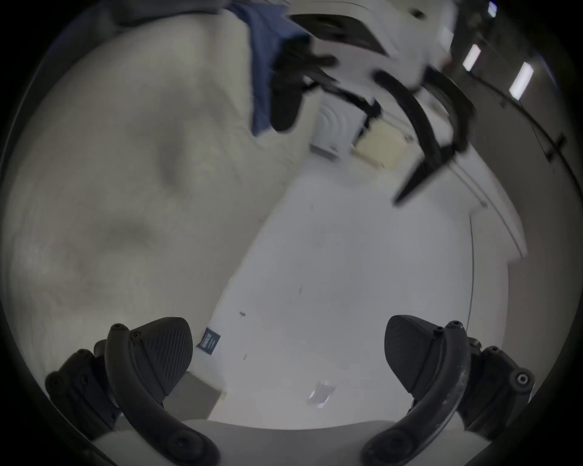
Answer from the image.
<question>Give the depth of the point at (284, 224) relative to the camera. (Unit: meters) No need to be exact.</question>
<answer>1.3 metres</answer>
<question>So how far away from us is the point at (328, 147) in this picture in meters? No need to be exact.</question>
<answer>1.5 metres</answer>
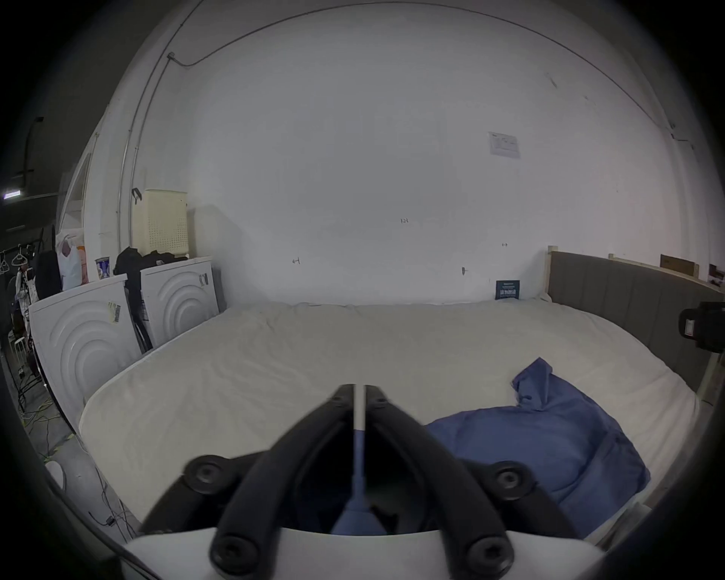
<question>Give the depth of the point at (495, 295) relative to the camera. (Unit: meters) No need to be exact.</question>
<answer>1.1 metres</answer>
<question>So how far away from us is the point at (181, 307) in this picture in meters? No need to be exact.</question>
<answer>0.9 metres</answer>
